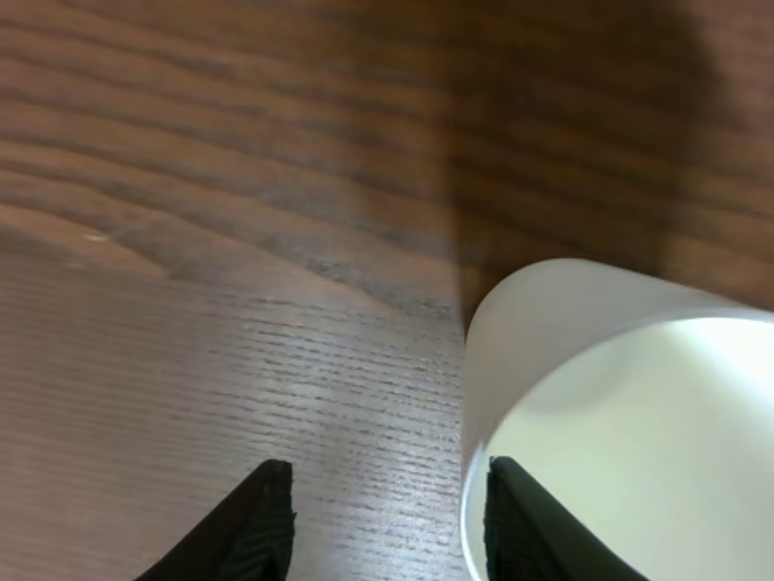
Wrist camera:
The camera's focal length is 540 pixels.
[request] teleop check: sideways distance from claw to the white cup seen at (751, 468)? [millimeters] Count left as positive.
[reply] -87
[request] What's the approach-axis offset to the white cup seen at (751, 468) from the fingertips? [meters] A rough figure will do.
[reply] 0.02
